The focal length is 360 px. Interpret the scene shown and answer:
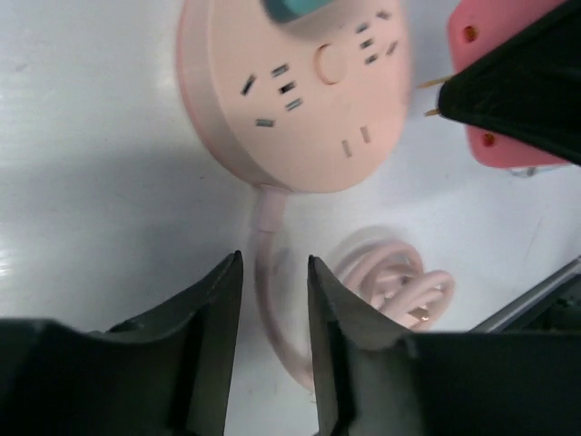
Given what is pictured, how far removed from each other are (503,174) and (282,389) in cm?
24.7

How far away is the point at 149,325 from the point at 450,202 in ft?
0.77

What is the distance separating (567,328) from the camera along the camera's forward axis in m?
0.36

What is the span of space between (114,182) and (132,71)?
4.0 centimetres

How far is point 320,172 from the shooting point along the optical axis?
14.4cm

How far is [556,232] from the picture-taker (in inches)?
15.19

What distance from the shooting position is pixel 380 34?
0.15 m

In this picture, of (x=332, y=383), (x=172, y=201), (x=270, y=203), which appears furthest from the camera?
(x=270, y=203)

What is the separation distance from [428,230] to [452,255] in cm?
4.0

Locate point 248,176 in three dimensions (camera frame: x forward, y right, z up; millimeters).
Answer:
(146, -17, 18)

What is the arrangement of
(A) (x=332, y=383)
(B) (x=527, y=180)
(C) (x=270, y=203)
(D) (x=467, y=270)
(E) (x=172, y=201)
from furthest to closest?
1. (B) (x=527, y=180)
2. (D) (x=467, y=270)
3. (C) (x=270, y=203)
4. (E) (x=172, y=201)
5. (A) (x=332, y=383)

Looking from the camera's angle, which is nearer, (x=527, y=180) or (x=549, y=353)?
(x=549, y=353)

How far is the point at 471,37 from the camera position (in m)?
0.12

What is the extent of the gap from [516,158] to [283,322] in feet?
0.41

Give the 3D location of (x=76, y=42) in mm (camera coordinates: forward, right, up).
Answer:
(114, -69, 58)

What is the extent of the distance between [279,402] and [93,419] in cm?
16.1

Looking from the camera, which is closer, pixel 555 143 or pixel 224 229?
pixel 555 143

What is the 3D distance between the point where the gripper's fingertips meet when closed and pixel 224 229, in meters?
0.03

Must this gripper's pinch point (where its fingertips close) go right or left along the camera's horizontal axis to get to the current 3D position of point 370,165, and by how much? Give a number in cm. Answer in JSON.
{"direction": "right", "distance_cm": 4.3}

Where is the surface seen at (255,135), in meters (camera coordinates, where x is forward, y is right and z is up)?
(0.124, -0.012, 0.030)

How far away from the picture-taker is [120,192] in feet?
0.42

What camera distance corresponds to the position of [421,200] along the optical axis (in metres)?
0.23

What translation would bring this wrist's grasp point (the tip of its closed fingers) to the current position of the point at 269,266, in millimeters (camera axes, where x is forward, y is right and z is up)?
(22, -4, -5)

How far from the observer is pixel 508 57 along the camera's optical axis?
0.11 meters

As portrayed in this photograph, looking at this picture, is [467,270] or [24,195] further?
[467,270]

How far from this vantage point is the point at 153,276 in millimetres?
140

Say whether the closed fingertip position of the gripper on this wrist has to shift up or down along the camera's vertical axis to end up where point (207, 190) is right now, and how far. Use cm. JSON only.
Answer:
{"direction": "up", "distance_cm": 3.0}
